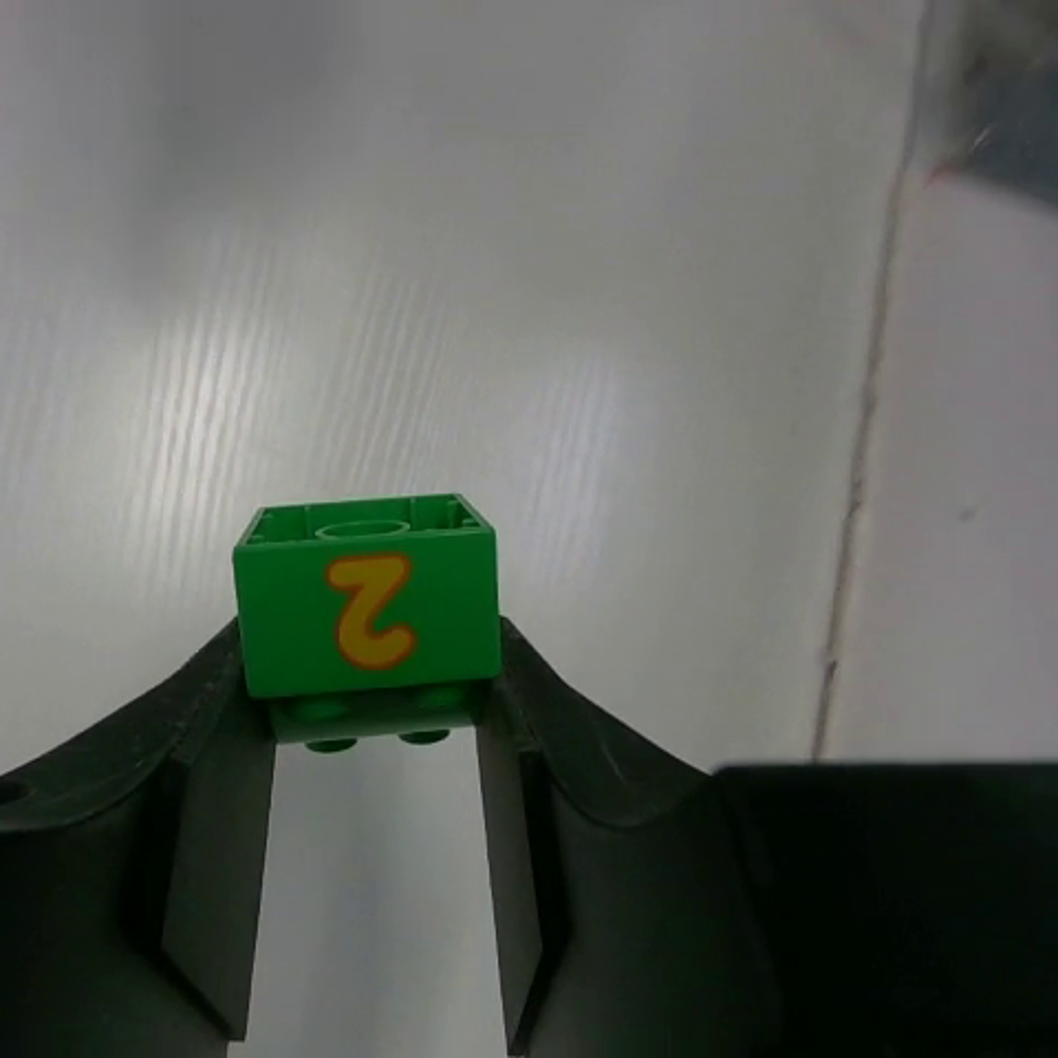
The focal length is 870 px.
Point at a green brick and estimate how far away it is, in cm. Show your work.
Position in the image: (305, 556)
Edge pixels: (239, 605), (494, 585)
Span in the image = sqrt((494 - 239)^2 + (605 - 585)^2) = 256 px
True span ≈ 3.1 cm
Depth = focal length * true span / span in the image = 870 * 3.1 / 256 = 10.5 cm
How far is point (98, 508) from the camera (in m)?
0.245
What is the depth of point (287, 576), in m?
0.104
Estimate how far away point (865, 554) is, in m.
0.296
